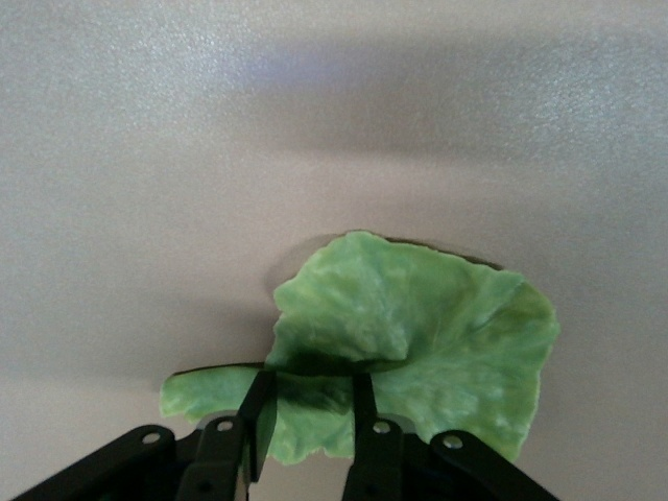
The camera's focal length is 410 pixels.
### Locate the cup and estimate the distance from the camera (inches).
I can't spot any cup.

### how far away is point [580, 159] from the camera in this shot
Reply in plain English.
I'd estimate 5.2 inches.

